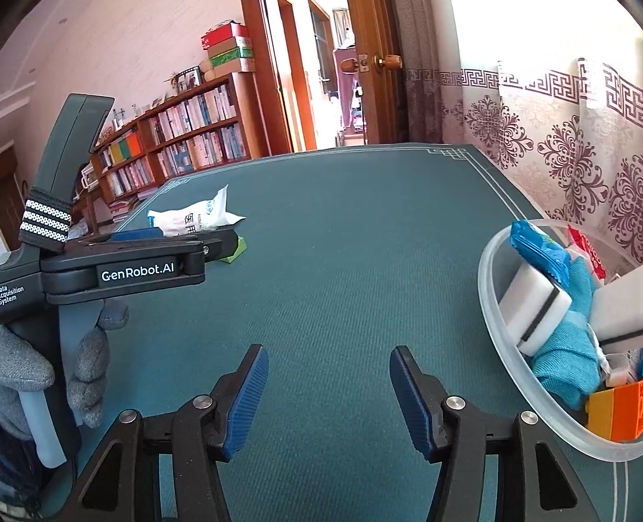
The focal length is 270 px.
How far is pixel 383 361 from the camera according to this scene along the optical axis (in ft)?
0.52

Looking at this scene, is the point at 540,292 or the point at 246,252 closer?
the point at 540,292

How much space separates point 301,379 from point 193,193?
0.48 m

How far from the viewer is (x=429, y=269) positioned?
216mm

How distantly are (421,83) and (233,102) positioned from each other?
3.245 ft

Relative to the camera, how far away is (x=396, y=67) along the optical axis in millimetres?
606

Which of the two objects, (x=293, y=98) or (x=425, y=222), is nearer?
(x=425, y=222)

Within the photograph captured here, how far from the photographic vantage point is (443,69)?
0.63 m

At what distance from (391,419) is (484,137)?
715 mm

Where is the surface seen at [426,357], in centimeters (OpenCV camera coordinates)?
(6.7, 6.1, 15.4)

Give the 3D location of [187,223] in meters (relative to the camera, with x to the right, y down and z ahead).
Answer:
(-0.162, -0.048, 0.295)

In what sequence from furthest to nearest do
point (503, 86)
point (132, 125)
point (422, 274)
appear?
point (132, 125) > point (503, 86) > point (422, 274)

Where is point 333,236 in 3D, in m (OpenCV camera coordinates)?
(0.013, -0.026, 0.279)

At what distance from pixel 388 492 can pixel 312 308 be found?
0.467ft

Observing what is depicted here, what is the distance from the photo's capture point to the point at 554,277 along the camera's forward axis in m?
0.11

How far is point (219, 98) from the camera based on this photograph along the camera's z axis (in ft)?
4.07

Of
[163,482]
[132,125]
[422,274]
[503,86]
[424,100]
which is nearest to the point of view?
[163,482]

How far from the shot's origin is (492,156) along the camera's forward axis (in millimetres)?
575

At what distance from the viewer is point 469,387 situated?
12.9 cm

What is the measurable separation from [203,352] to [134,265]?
0.377ft

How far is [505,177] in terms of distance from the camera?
34.4cm

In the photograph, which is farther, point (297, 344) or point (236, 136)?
point (236, 136)
